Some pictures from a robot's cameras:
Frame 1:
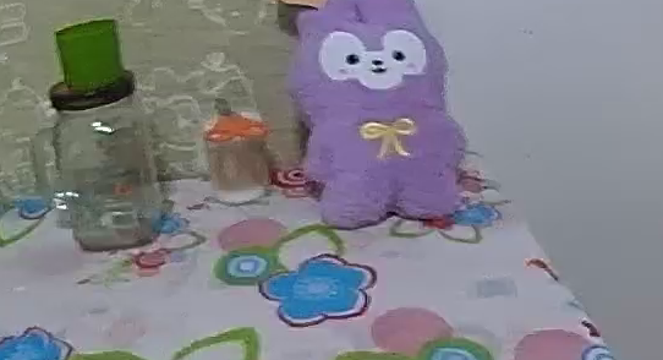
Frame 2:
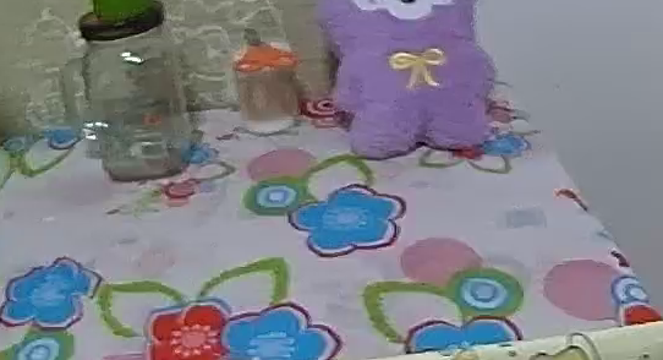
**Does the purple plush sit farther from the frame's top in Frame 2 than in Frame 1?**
no

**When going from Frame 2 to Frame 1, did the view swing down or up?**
up

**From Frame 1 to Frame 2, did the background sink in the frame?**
no

